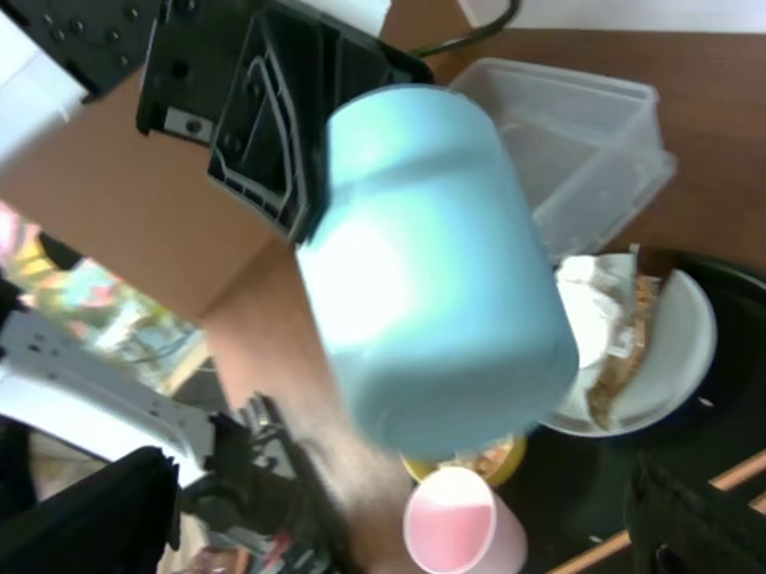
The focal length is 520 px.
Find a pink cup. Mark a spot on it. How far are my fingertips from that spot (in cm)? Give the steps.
Where the fingertips would meet: at (394, 476), depth ≈ 9.5 cm
Pink cup: at (466, 539), depth ≈ 40.7 cm
Forward = object depth - fingertip depth = 40.7 - 9.5 = 31.2 cm
Right of the fingertips ≈ 5.6 cm
Down from the fingertips ≈ 16.5 cm
Distance = √(forward² + right² + down²) = √(31.2² + 5.6² + 16.5²) = 35.7 cm
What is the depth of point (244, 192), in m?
0.173
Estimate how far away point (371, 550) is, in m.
0.506
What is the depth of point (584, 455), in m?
0.438
